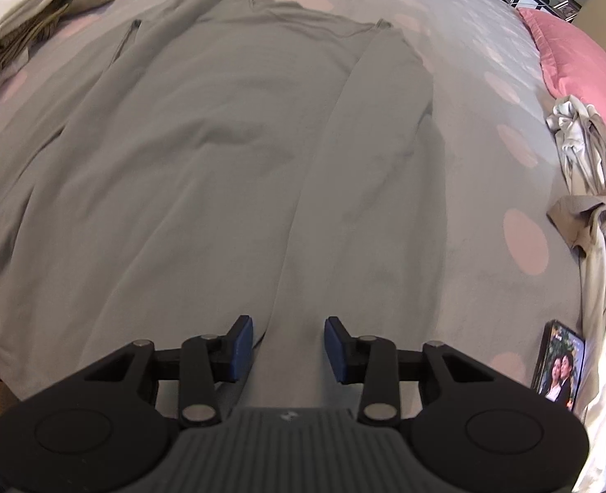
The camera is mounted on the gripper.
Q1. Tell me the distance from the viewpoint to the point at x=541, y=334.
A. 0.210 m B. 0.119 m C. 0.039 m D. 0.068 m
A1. A

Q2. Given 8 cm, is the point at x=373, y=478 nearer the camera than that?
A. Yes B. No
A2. A

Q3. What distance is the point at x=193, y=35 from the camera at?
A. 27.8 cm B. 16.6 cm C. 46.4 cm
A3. A

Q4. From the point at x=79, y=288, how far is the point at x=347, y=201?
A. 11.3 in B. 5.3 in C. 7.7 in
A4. C

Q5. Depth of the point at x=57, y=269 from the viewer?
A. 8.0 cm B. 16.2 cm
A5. B

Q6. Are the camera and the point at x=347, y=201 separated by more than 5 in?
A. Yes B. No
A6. A

